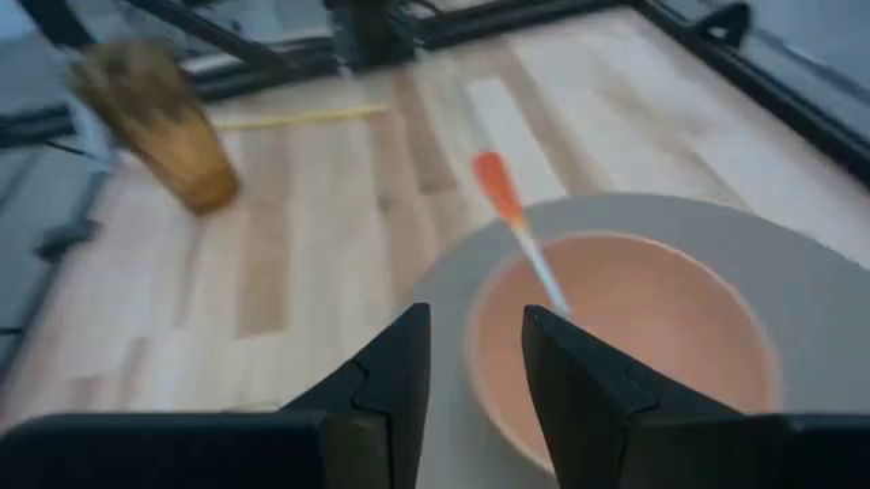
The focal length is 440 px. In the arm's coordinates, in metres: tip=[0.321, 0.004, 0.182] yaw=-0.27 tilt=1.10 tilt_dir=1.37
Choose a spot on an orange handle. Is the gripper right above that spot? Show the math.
Orange handle: at (511, 211)
Where the gripper would land: below the picture
Offset right in the picture ≈ 0.030 m
Offset up in the picture ≈ 0.221 m
Picture right, in the arm's axes = (cos(yaw), sin(yaw)) = (cos(-0.27), sin(-0.27)) = (0.964, -0.267)
Picture up, in the arm's axes = (-sin(yaw), cos(yaw)) = (0.267, 0.964)
Move = offset right · picture right + offset up · picture up = 0.030 · (0.964, -0.267) + 0.221 · (0.267, 0.964) = (0.088, 0.205) m
Goal = tip + move = (0.321, 0.004) + (0.088, 0.205) = (0.409, 0.209) m
Distance to move = √(0.088² + 0.205²) = 0.223 m
Lined up (within 0.02 m)? 0.223 ≥ 0.02, so no
